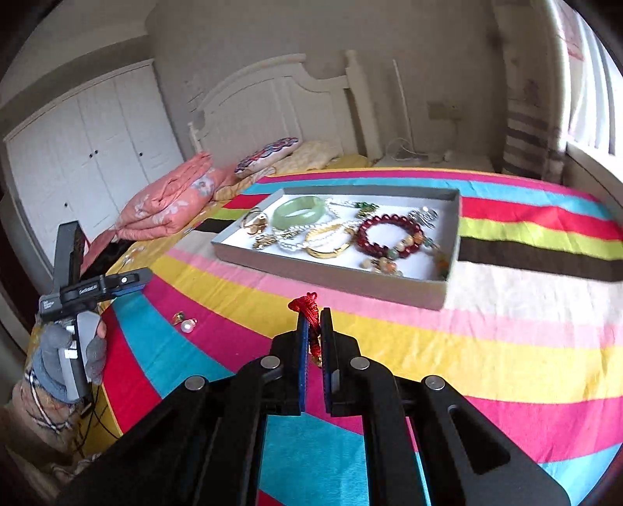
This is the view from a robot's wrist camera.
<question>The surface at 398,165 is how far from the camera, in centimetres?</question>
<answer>87.1 cm.</answer>
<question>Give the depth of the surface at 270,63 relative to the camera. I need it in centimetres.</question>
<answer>98.6 cm.</answer>
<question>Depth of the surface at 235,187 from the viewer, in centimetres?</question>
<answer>111.7 cm.</answer>
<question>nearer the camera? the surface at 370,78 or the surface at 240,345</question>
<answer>The surface at 240,345.</answer>
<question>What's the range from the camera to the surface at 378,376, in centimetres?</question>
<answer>6.6 cm.</answer>
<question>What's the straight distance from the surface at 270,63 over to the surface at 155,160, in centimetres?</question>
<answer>151.4 cm.</answer>
